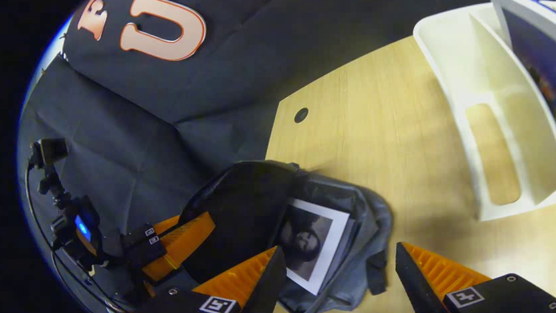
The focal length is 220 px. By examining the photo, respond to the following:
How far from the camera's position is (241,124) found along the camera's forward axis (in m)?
0.911

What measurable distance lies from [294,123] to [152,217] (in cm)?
98.7

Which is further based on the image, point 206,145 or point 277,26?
point 206,145

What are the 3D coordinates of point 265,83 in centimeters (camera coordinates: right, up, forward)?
(-5.2, 27.4, 68.5)

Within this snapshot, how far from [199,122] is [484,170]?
3.151 ft

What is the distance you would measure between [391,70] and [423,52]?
0.307 m

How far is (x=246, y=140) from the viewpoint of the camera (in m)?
0.917

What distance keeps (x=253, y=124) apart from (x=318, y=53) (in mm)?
453

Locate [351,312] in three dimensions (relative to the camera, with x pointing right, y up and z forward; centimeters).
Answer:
(10.3, -30.2, 25.9)

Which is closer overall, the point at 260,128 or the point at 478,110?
the point at 478,110

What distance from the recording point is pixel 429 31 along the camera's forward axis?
0.161m

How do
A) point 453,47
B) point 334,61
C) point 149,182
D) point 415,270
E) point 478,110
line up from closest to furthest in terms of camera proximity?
point 415,270, point 453,47, point 478,110, point 334,61, point 149,182

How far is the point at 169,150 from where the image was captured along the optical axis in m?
0.895

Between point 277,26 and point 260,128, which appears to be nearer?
point 277,26

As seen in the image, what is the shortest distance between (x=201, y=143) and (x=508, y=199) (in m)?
1.034

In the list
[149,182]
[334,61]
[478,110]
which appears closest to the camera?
[478,110]

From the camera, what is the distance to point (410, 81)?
14.38 inches

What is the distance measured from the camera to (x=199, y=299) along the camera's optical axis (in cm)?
7.3

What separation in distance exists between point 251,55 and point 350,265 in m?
0.619

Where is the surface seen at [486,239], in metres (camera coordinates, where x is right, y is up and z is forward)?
(0.252, -0.122, 0.155)

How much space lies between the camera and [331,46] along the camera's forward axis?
505mm

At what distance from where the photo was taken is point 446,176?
24.2 cm

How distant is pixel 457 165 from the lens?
0.232 m
